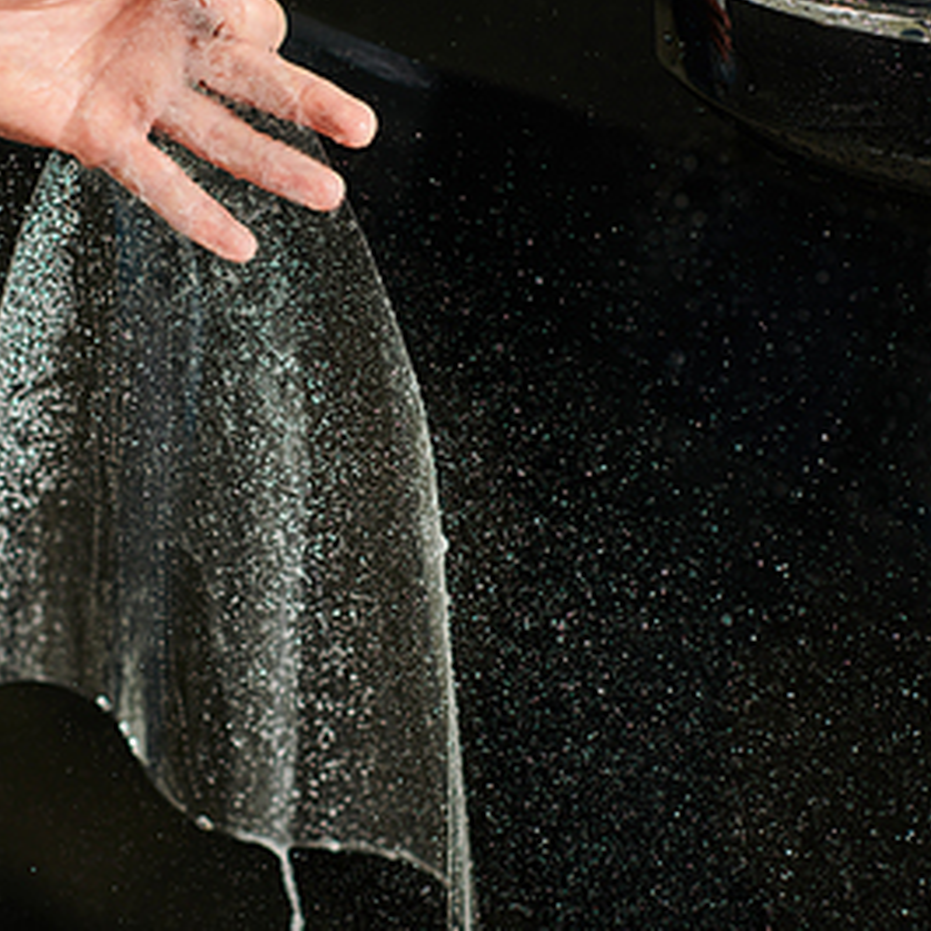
What's the distance to the surface at (166, 509) from the camera position in cm? A rough figure will do. Answer in a sentence.
Answer: In this image, the depth of the surface at (166, 509) is roughly 55 cm.
Q: distance between the transparent protective film at pixel (225, 519) and the surface at (516, 295) in cm? A rough figure will do. Answer in a sentence.
Answer: The real-world distance between the transparent protective film at pixel (225, 519) and the surface at (516, 295) is approximately 13 cm.
Say the depth of the transparent protective film at pixel (225, 519). I need it in cm. A rough figure will do. Answer in a sentence.
Answer: The range from the camera to the transparent protective film at pixel (225, 519) is 55 cm.
Straight-line distance, the surface at (211, 645) to the surface at (183, 365) in cm? A rough figure will do. Answer in a sentence.
Answer: Taking depth into account, the surface at (211, 645) and the surface at (183, 365) are 10 cm apart.
Give me the range from the camera to the surface at (516, 295). I need it in cm. A rough figure will do. Answer in a sentence.
Answer: Measured from the camera, the surface at (516, 295) is 51 cm away.
